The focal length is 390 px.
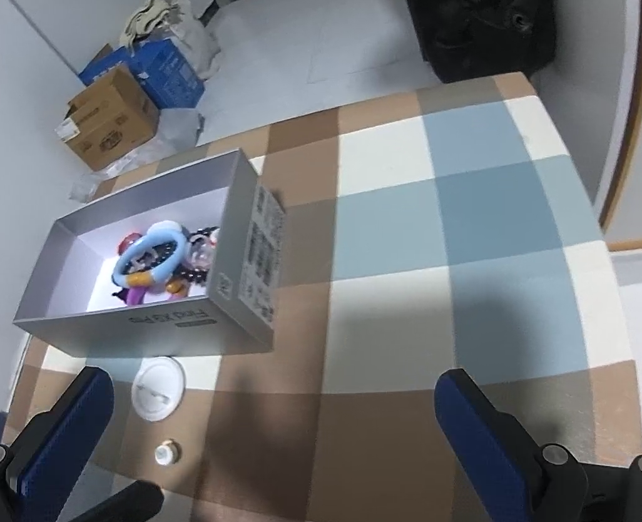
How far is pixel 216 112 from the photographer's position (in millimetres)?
1229

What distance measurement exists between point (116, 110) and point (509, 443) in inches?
46.08

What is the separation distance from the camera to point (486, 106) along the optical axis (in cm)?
23.7

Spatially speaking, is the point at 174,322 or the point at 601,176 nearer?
the point at 174,322

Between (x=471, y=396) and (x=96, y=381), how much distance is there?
0.326 feet

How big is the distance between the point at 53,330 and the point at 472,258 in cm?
25.3

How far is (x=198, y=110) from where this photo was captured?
1.28 metres

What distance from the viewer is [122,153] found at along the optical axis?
1044 mm

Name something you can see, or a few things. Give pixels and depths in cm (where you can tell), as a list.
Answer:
- grey open box [141, 325]: 18.0 cm
- white round pin badge [157, 389]: 20.8 cm
- small ring-like trinket [167, 452]
- light blue bangle [150, 250]

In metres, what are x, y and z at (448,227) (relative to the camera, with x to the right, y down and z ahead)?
(0.069, -0.018, 0.201)

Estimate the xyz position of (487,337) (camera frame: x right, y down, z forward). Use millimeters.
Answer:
(77, 34, 163)

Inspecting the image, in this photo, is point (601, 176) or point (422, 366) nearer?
point (422, 366)

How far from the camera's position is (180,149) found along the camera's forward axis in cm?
107.9

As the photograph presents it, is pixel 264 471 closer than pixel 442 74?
Yes

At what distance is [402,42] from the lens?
1.09 m

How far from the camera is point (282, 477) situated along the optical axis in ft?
0.52

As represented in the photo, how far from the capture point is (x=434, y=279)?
0.19 m

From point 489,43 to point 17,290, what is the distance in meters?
1.19
